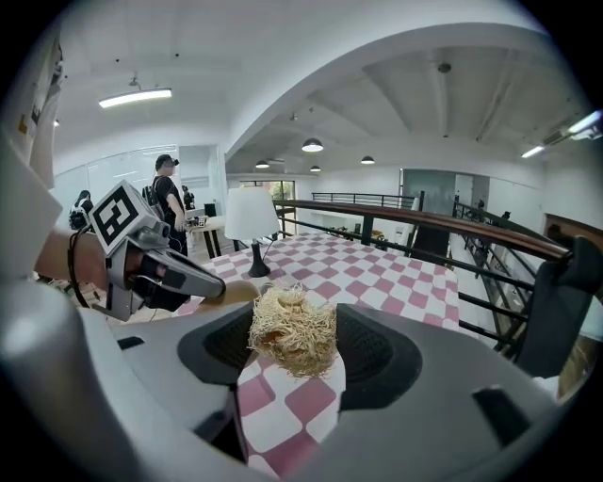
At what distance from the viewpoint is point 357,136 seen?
15.854 ft

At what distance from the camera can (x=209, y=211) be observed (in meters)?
3.953

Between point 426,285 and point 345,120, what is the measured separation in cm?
527.9

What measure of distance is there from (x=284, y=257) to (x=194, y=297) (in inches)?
17.78

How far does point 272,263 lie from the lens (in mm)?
689

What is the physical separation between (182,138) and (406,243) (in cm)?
660.0

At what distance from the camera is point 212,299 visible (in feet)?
0.541

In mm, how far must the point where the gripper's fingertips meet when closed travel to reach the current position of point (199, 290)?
126

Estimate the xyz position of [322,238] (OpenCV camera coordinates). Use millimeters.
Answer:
(171, 17, 1002)

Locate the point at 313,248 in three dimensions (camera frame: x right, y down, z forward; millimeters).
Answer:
(88, 71, 851)

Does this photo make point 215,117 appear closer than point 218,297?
No

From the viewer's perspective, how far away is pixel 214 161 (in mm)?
3117

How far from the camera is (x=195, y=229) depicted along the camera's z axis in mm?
1476

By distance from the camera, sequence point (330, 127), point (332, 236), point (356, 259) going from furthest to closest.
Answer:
point (330, 127)
point (332, 236)
point (356, 259)

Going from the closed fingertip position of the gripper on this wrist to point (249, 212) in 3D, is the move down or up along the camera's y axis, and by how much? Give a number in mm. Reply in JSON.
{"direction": "up", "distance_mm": 132}

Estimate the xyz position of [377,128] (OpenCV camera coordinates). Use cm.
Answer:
(285.9, -391.9, 405.4)

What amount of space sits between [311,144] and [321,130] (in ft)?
7.731

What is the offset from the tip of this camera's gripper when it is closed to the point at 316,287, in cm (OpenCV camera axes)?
(7.1, 13.5, 39.5)

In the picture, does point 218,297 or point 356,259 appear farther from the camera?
point 356,259

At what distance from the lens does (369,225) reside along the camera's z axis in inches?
36.06

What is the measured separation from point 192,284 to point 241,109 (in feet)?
10.241

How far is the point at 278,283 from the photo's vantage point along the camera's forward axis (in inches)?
20.86

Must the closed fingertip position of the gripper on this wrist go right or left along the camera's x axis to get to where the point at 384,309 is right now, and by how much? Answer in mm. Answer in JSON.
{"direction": "right", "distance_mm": 272}

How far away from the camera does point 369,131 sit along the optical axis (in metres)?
4.334

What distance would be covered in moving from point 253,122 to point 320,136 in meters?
4.238

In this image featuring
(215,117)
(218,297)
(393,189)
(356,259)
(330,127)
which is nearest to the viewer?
(218,297)

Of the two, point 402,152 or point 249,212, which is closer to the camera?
point 249,212
